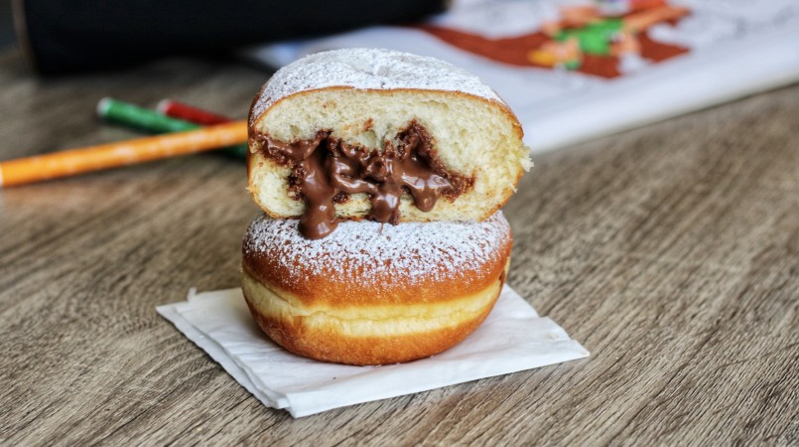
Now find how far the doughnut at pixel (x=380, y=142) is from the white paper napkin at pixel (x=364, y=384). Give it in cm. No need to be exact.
8
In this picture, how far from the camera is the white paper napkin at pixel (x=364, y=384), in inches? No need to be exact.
16
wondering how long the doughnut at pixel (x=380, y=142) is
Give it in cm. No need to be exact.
9
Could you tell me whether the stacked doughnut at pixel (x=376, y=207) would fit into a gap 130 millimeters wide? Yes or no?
yes
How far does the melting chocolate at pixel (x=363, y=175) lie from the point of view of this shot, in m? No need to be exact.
0.42
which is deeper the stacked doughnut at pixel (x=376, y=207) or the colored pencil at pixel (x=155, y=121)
colored pencil
